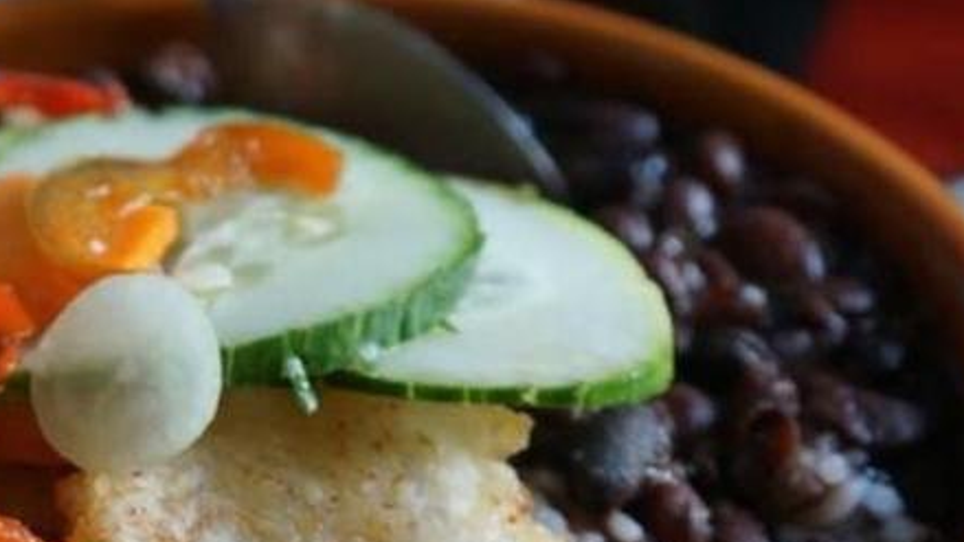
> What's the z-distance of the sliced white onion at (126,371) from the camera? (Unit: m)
0.36
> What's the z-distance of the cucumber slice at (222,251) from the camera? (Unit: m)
0.39
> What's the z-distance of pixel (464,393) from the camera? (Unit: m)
0.38
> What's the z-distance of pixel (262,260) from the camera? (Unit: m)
0.39
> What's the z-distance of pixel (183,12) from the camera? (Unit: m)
0.48
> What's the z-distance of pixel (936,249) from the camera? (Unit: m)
0.42
